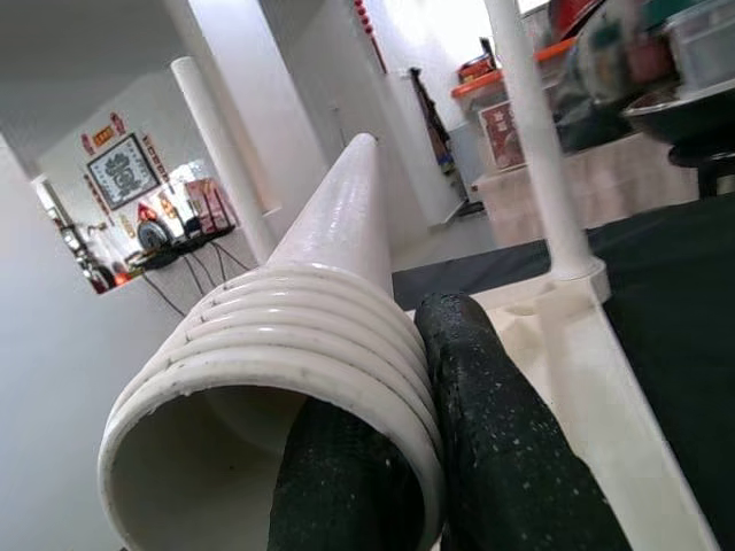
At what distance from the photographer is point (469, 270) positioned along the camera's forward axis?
0.675 m

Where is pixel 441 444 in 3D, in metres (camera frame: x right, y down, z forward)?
(0.010, 0.023, 0.062)

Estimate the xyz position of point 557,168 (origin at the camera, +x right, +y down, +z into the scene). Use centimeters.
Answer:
(19.1, -10.3, 46.6)

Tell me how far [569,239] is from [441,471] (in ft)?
1.493

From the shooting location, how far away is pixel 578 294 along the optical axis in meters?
0.445

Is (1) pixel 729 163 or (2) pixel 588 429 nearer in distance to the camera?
(2) pixel 588 429

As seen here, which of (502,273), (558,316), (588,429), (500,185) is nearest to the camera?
(588,429)

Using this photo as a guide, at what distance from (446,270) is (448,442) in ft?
2.180

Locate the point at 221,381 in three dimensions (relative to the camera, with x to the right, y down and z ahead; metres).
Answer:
(-0.018, 0.013, 0.056)

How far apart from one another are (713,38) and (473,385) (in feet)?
3.425

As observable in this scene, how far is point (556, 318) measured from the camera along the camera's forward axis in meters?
0.421

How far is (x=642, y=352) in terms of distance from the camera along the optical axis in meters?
0.340

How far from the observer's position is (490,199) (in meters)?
1.327

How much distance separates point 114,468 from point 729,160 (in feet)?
3.614

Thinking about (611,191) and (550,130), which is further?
(611,191)

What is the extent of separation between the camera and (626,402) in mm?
289

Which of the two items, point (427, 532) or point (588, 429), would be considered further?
point (588, 429)

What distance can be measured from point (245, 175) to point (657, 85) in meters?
0.832

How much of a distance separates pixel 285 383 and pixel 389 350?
0.055 feet

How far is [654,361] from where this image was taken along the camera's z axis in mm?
327

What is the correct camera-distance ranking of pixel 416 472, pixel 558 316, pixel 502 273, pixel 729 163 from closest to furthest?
pixel 416 472
pixel 558 316
pixel 502 273
pixel 729 163

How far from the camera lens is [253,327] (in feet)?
0.200

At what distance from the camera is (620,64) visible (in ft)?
2.981
